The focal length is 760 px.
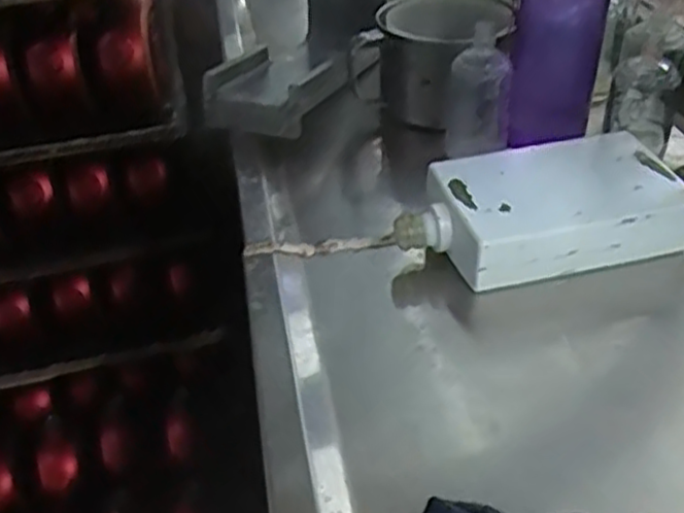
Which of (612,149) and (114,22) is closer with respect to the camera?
(612,149)

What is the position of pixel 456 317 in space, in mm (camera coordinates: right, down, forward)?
(85, 46, 567)

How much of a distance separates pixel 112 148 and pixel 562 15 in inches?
21.95

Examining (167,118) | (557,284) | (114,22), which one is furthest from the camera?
(167,118)

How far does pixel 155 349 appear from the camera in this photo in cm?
112.4

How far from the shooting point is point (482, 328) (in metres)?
0.576

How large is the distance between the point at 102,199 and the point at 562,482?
0.669 meters

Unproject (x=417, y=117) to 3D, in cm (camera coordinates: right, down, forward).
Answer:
(7.6, -13.9, 76.4)

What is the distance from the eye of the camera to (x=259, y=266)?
0.564 metres

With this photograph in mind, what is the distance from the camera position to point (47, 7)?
2.882 ft

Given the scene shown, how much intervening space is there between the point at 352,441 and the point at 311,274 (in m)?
0.139

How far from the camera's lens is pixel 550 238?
0.532 meters

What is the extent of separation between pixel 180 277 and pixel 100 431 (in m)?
0.239

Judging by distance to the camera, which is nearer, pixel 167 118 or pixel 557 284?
pixel 557 284

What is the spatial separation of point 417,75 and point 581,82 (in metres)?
0.149

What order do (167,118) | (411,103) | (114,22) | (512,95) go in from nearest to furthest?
(512,95)
(411,103)
(114,22)
(167,118)

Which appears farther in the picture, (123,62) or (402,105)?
(123,62)

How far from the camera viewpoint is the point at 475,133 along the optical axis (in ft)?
2.295

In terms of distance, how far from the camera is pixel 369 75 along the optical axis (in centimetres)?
83.7

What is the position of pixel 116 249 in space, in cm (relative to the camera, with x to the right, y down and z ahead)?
(-31.2, -0.9, 106.2)

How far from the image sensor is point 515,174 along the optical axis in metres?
0.571

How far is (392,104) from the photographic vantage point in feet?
2.520

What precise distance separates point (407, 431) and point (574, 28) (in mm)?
359
